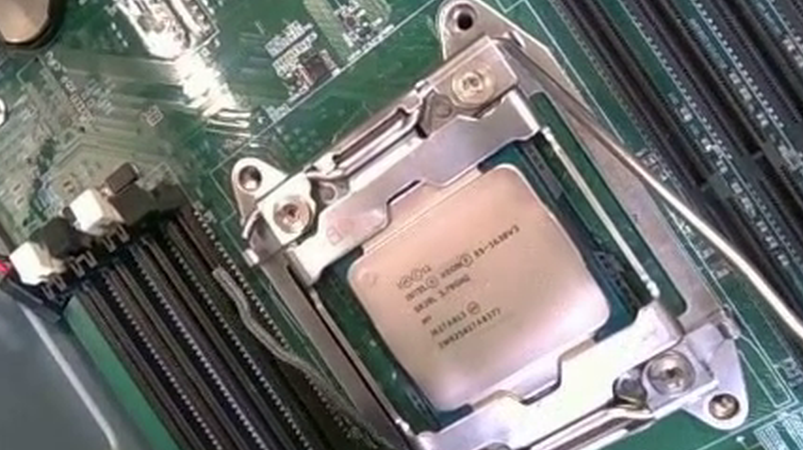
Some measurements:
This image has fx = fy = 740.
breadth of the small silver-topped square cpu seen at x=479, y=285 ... 0.043 m
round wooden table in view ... no
